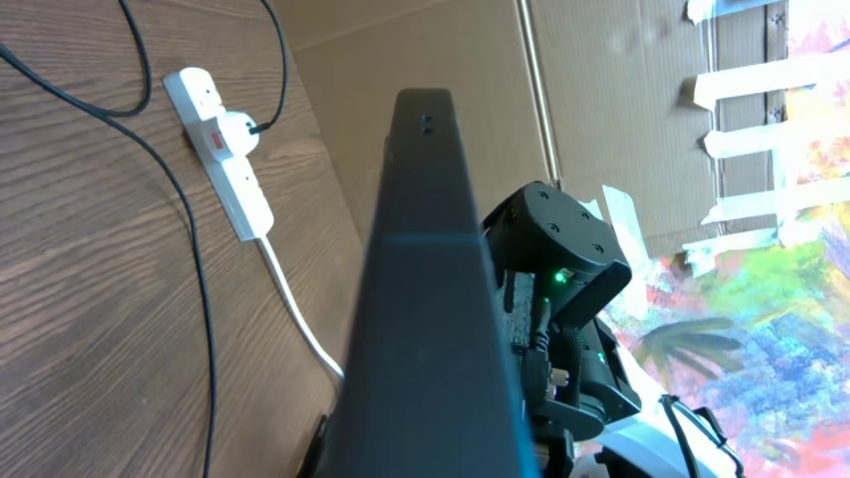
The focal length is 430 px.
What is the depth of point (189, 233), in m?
0.454
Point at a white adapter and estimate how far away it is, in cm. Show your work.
Position in the image: (226, 141)
Endpoints: (191, 68), (270, 229)
Size in pixels = √((270 − 191)² + (229 − 68)²) = 179 px
True size ≈ 20.4 cm
Distance = focal length × true size / size in pixels = 430 × 20.4 / 179 = 49.0 cm
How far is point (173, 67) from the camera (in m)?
0.488
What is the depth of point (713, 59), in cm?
78.5
